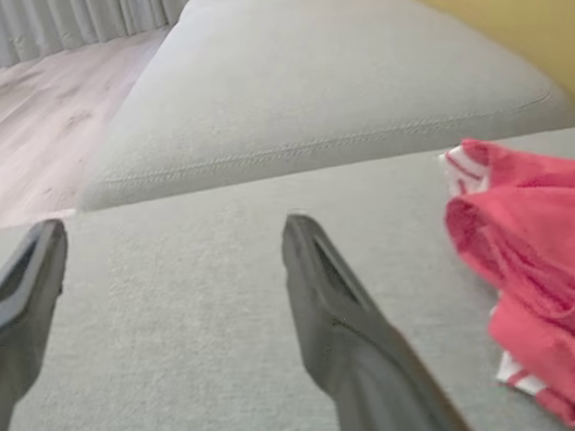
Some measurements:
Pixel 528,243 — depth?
Roughly 23 cm.

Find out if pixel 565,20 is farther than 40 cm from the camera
Yes.

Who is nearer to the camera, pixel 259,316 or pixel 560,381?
Pixel 560,381.

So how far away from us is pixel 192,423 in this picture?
Roughly 22 cm.

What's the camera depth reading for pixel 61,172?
Roughly 152 cm.

